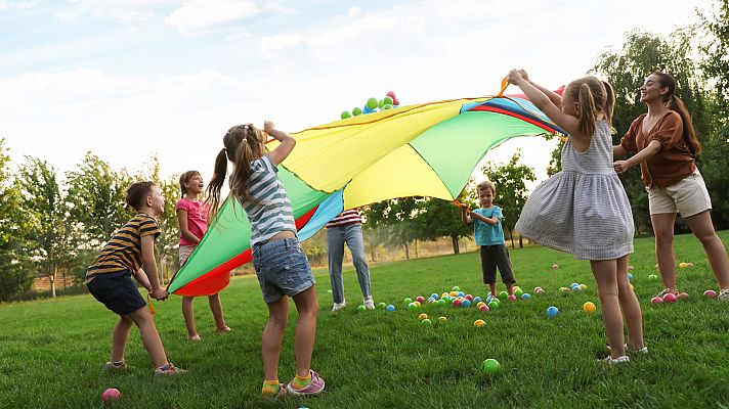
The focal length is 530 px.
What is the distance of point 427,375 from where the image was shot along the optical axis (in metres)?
2.96

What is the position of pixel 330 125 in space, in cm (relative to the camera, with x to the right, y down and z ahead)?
(-25, -58, 384)

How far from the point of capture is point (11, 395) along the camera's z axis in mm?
3365

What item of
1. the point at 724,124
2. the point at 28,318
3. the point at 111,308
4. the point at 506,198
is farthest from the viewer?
the point at 506,198

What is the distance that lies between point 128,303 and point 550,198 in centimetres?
280

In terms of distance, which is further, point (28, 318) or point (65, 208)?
point (65, 208)

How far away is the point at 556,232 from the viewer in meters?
2.90

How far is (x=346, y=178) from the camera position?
389cm

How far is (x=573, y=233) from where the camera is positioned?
2832 millimetres

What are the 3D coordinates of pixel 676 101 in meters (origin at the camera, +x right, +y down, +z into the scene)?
(2.47, -0.81, 4.16)

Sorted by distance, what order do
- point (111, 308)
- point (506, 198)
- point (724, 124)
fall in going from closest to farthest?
point (111, 308) < point (724, 124) < point (506, 198)

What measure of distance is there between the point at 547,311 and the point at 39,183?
33.4 m

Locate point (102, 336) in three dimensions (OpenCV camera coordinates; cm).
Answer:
(-302, 153, 607)

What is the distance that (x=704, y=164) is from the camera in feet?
74.8

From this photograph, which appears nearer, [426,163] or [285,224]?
[285,224]

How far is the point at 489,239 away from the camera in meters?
5.58

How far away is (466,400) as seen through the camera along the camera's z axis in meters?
2.39

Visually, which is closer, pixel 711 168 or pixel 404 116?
pixel 404 116

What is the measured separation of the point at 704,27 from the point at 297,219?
848 inches

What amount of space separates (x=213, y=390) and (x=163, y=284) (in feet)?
88.5

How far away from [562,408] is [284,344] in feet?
8.26

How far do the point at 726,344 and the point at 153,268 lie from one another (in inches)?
137

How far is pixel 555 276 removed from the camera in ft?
25.8
